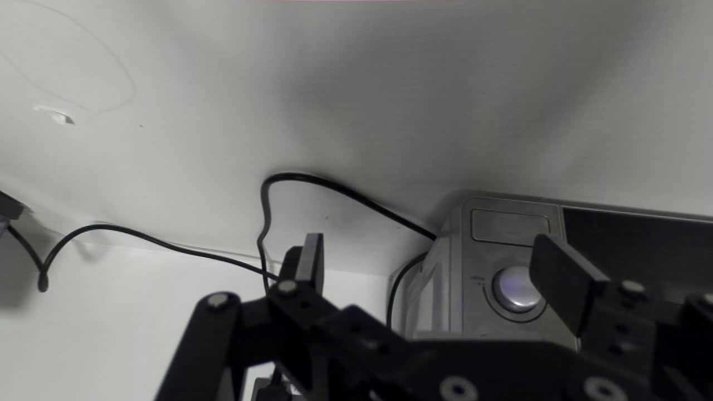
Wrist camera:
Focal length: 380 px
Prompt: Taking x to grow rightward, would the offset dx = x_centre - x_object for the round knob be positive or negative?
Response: Negative.

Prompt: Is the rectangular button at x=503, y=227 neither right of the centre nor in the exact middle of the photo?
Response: No.

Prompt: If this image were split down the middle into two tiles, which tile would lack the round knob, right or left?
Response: Left.

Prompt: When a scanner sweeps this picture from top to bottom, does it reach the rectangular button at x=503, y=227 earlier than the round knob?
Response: Yes.

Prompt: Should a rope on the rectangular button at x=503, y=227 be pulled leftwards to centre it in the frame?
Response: Yes.

